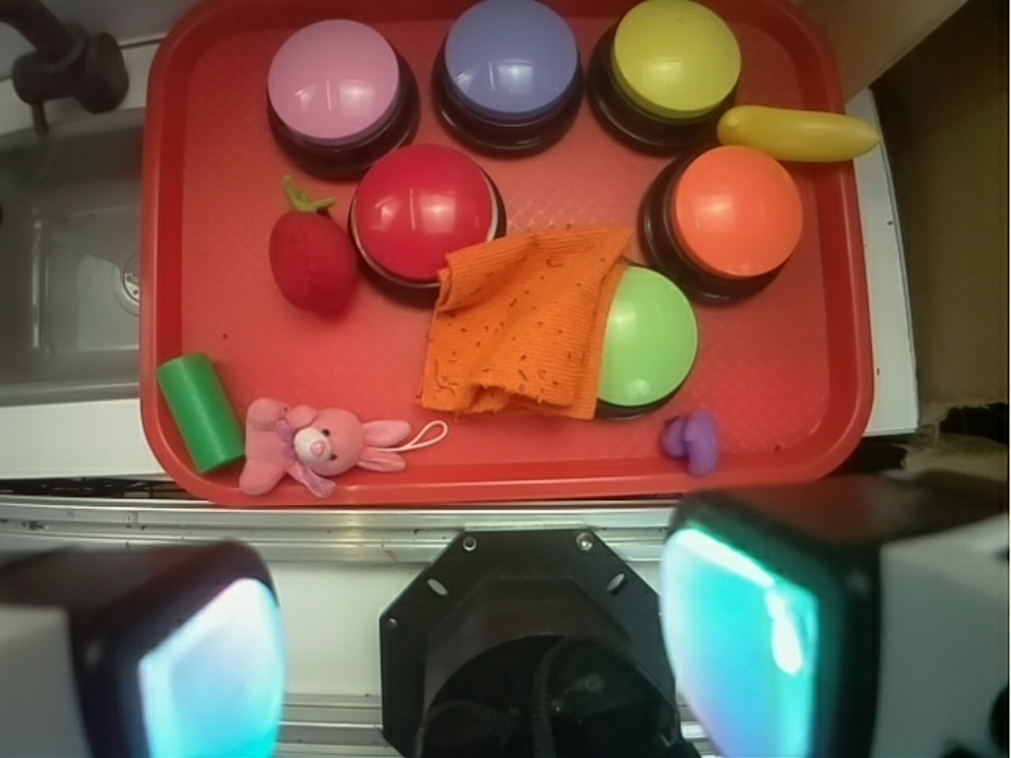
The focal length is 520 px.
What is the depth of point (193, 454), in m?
0.260
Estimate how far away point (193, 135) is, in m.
0.290
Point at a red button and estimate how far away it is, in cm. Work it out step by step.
Position in the image: (424, 210)
Endpoints: (362, 255), (478, 166)
Size in pixels = sqrt((478 - 362)**2 + (255 - 166)**2) = 146 px
Real size ~ 7.4 cm
Depth = focal length * real size / size in pixels = 520 * 7.4 / 146 = 26.4 cm
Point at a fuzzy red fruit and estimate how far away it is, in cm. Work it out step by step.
Position in the image: (311, 261)
Endpoints: (271, 239), (355, 260)
Size in pixels = sqrt((355 - 271)**2 + (260 - 239)**2) = 87 px
Real size ~ 4.2 cm
Depth = focal length * real size / size in pixels = 520 * 4.2 / 87 = 25.1 cm
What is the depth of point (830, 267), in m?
0.292
